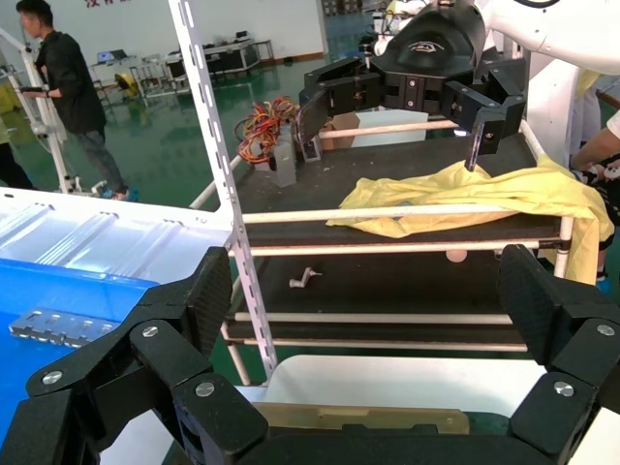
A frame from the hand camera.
Q1. What's the depth of the point at column 591, row 258 in this frame?
A1. About 1.03 m

Q2. Which would the camera see as farther away: the point at column 314, row 155 or the point at column 496, row 320?
A2. The point at column 314, row 155

Q3. How far apart, point to point, are the point at column 219, row 24 and the point at column 591, row 258?
A3. About 5.82 m

